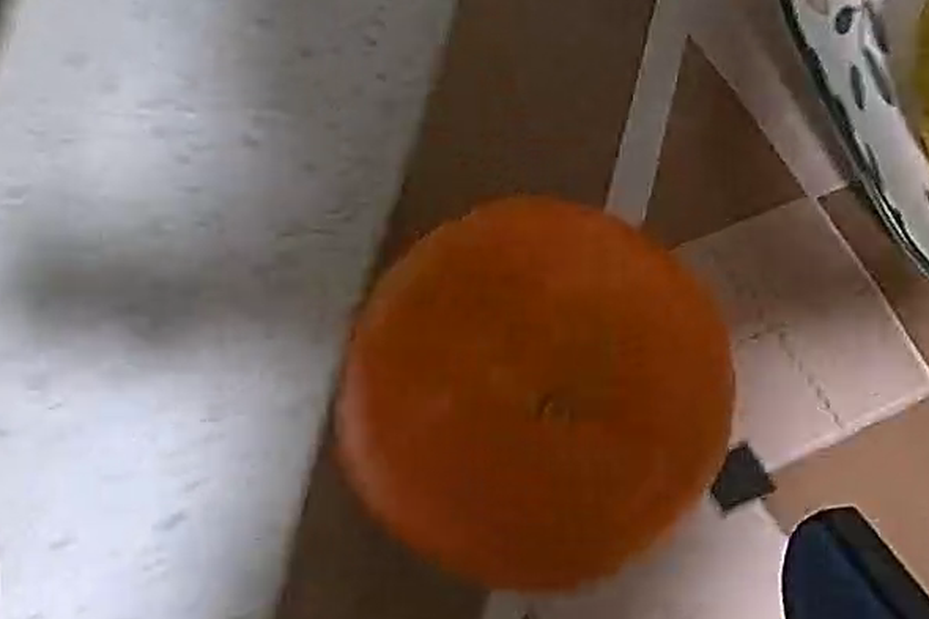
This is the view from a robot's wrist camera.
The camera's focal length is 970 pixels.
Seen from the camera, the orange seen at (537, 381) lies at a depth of 13.4 cm.
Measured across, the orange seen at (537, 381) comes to 6.0 cm.
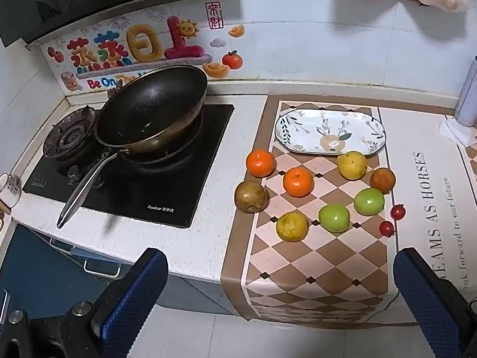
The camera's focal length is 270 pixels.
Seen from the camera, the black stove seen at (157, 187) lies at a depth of 61.1 cm.
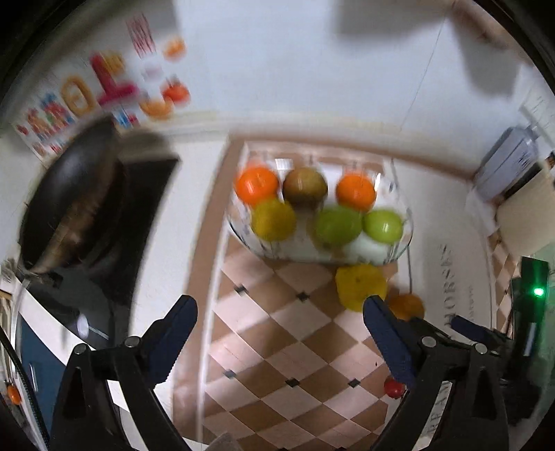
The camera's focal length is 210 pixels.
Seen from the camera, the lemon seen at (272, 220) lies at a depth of 25.7 cm.
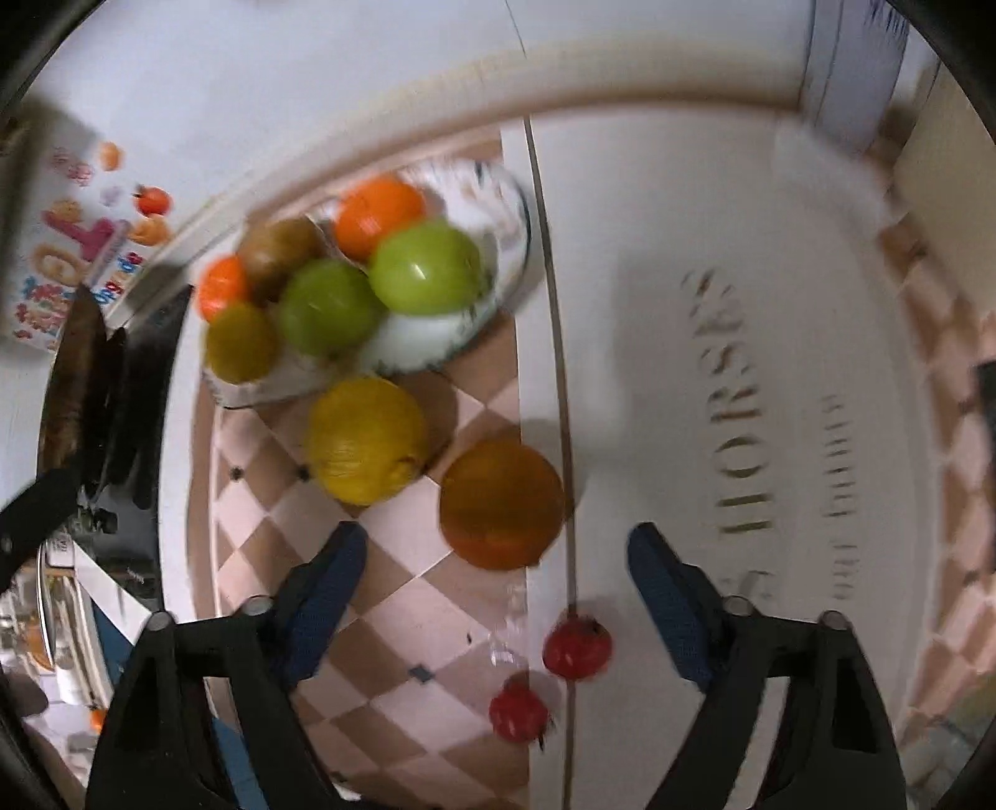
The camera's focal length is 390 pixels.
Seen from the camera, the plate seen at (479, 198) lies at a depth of 21.4 cm.
